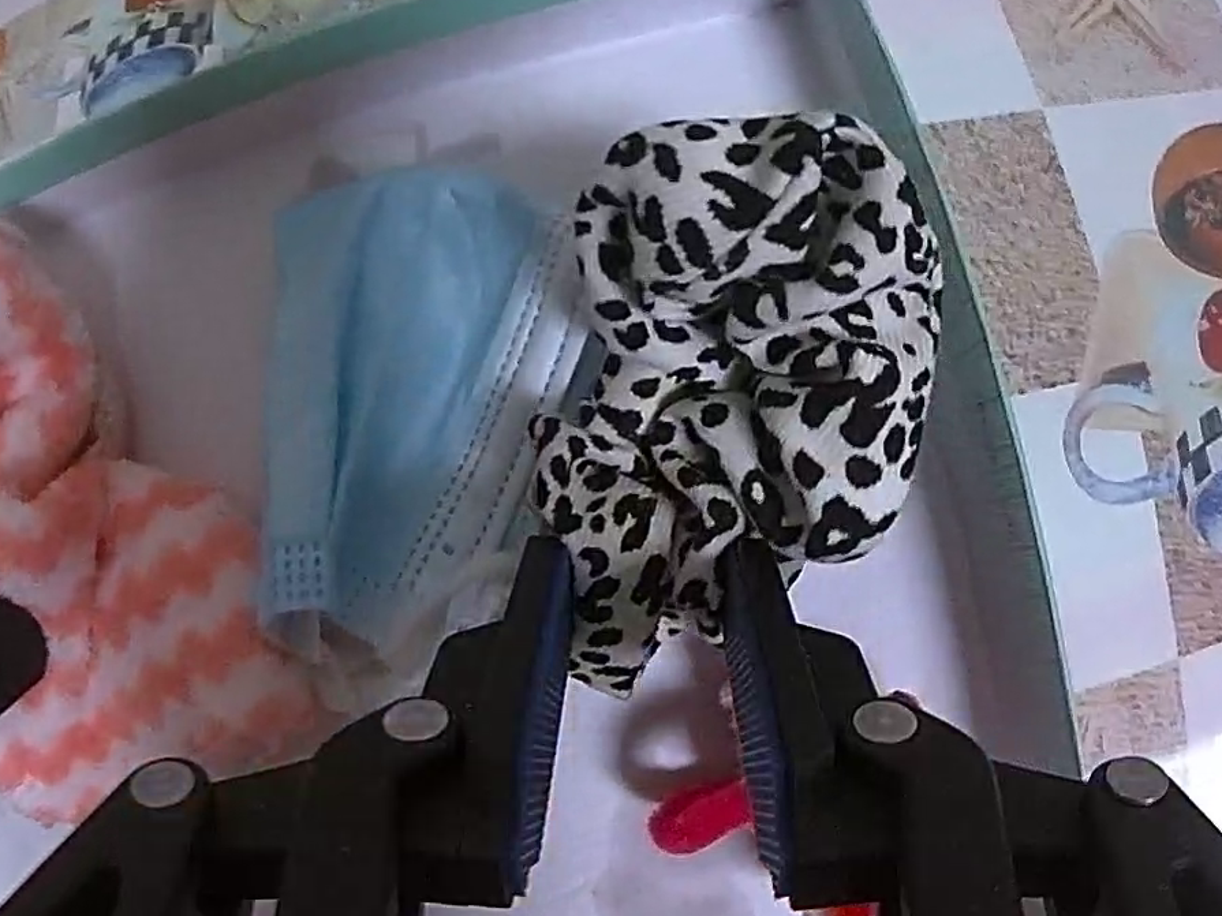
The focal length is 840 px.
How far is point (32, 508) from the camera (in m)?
0.129
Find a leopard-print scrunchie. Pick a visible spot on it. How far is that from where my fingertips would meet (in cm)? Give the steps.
Where the fingertips would meet: at (642, 571), depth ≈ 12.9 cm
Leopard-print scrunchie: at (761, 262), depth ≈ 10.8 cm
Ahead = object depth - fingertip depth = 10.8 - 12.9 = -2.1 cm
Right of the fingertips ≈ 1.5 cm
Down from the fingertips ≈ -4.7 cm
Total distance = √(ahead² + right² + down²) = √((-2.1)² + 1.5² + (-4.7)²) = 5.4 cm
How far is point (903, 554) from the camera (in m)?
0.148
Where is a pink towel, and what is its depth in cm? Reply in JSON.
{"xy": [3, 490], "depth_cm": 12.9}
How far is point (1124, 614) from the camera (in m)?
0.142
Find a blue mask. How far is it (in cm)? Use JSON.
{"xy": [428, 324], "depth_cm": 14.5}
